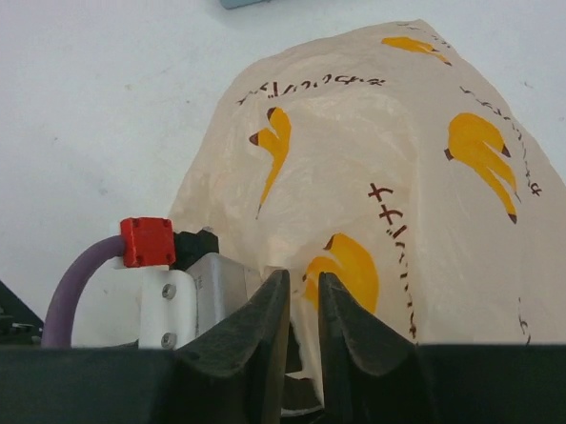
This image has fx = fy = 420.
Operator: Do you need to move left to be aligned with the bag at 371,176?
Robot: no
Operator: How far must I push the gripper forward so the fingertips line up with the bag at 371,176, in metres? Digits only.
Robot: 0.039
